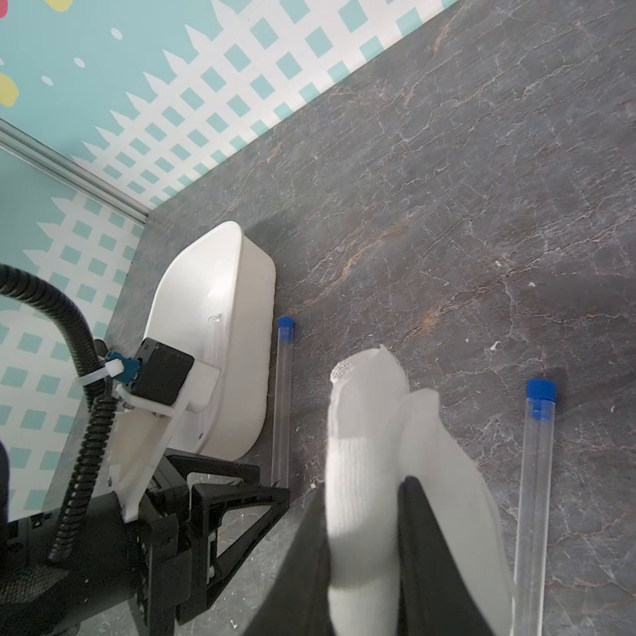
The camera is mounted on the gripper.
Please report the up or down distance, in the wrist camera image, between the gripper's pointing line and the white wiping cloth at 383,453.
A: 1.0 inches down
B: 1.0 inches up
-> B
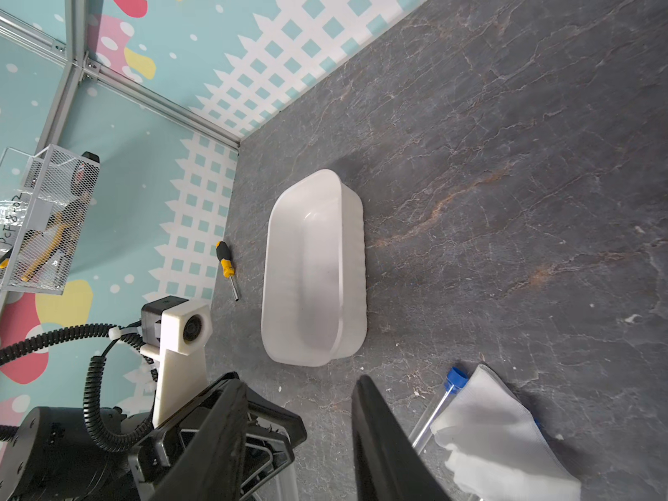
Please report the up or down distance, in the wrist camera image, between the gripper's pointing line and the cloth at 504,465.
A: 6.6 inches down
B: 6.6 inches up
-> A
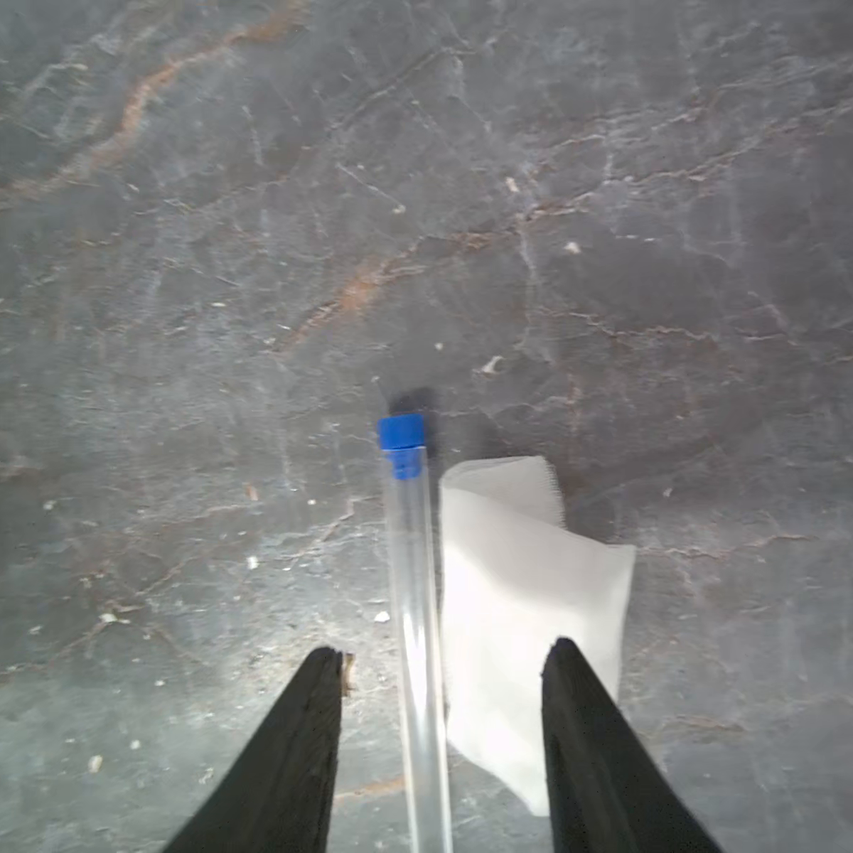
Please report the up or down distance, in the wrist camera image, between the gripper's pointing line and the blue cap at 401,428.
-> 0.3 inches up
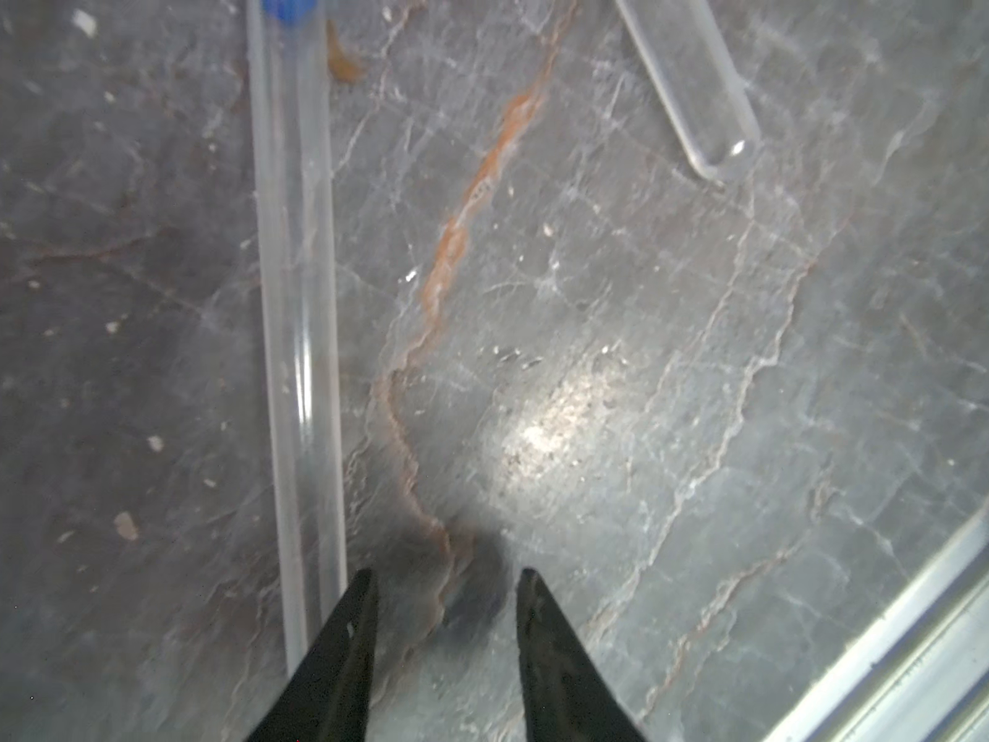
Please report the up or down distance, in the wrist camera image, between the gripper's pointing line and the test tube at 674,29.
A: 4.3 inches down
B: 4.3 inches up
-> B
